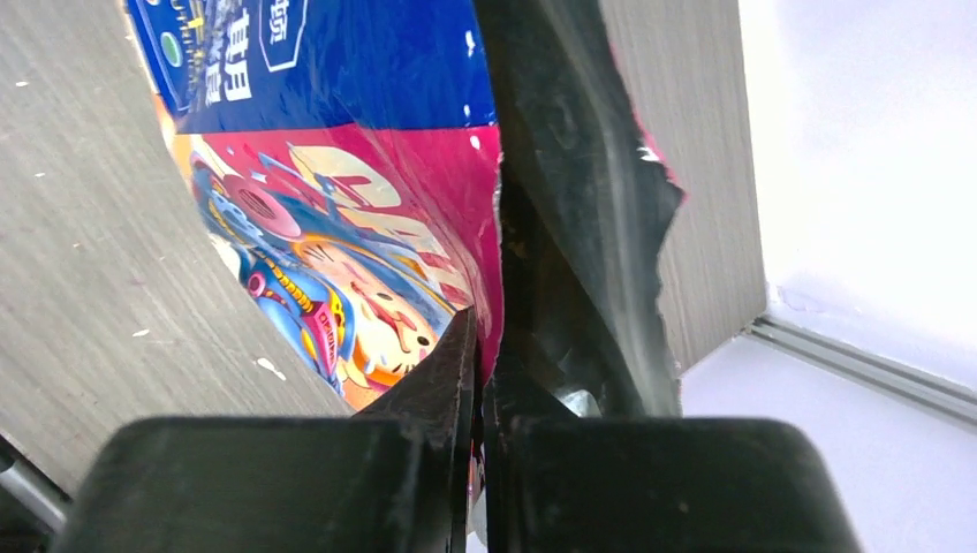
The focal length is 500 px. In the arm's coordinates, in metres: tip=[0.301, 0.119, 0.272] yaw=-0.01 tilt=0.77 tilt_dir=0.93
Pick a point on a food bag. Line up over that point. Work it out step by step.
Food bag: at (327, 108)
Going straight down, the gripper lands at: (311, 213)
Offset right in the picture ≈ -0.040 m (as if seen from straight overhead; perspective puts the point's pixel right of the landing spot)
Offset up in the picture ≈ 0.063 m
Picture right, in the arm's axes = (cos(yaw), sin(yaw)) = (cos(-0.01), sin(-0.01)) = (1.000, -0.010)
Picture up, in the arm's axes = (-sin(yaw), cos(yaw)) = (0.010, 1.000)
Move = offset right * picture right + offset up * picture up = -0.040 * (1.000, -0.010) + 0.063 * (0.010, 1.000) = (-0.039, 0.063) m
Goal = tip + move = (0.301, 0.119) + (-0.039, 0.063) = (0.262, 0.182) m
Length of the move = sqrt((-0.039)^2 + 0.063^2) = 0.074 m
Lined up before moving (within 0.02 m)? 0.074 >= 0.02, so no
